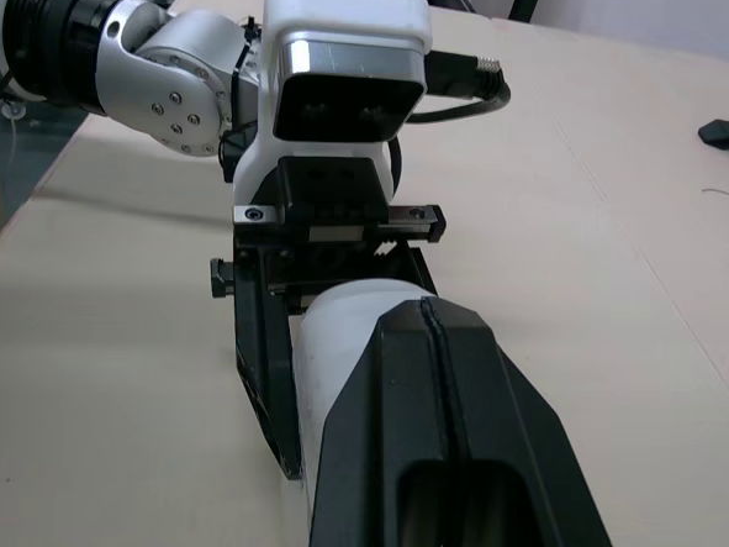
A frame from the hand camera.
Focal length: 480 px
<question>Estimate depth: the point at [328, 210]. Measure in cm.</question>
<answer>13.7 centimeters or so.</answer>
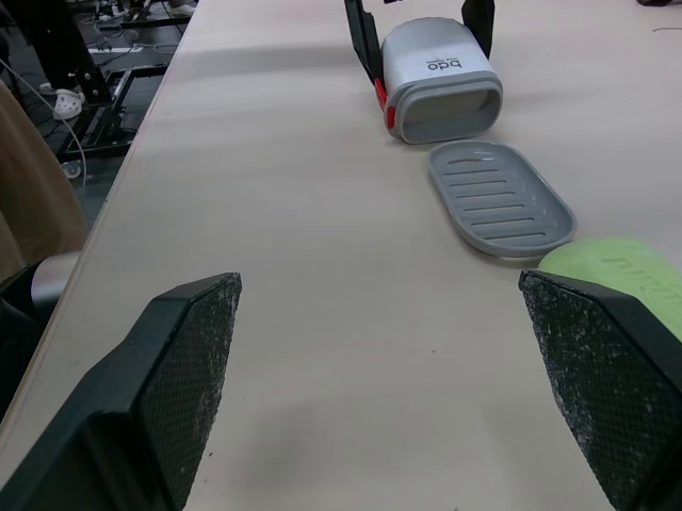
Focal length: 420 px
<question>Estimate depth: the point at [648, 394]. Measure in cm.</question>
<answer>6.1 centimeters or so.</answer>
